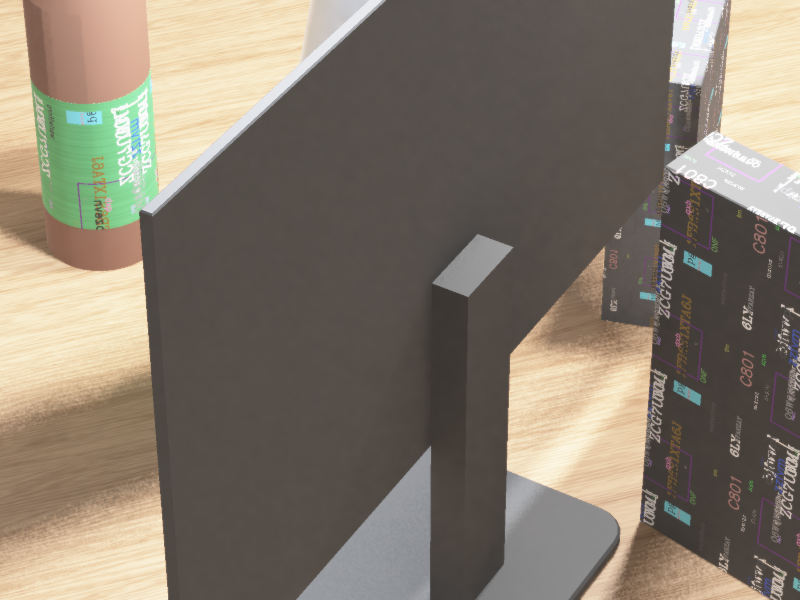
farther object (the spot at pixel x=76, y=238 | the spot at pixel x=472, y=453): spot at pixel x=76, y=238
depth to the spot at pixel x=139, y=259 (m): 2.2
the spot at pixel x=663, y=557 depth (from camera) (m): 1.9
distance from camera to the spot at pixel x=297, y=61 (m): 2.4
depth at the spot at pixel x=720, y=193 (m): 1.8
straight-line distance the spot at pixel x=472, y=453 to the spot at pixel x=663, y=557 (m): 0.2
